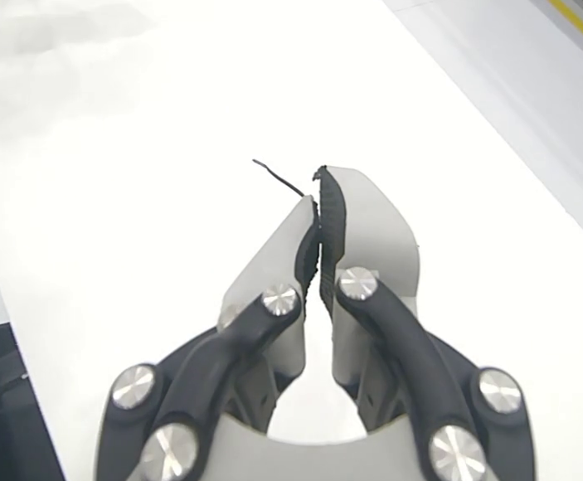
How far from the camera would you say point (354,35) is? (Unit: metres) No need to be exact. around 0.48 metres
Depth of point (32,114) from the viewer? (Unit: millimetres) around 396 millimetres
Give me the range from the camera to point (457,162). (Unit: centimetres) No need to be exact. around 44 centimetres
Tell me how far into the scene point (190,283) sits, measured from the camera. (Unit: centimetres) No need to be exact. around 37 centimetres
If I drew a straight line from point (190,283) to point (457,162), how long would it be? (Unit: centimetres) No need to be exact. around 34 centimetres
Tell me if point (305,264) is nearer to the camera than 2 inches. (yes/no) no
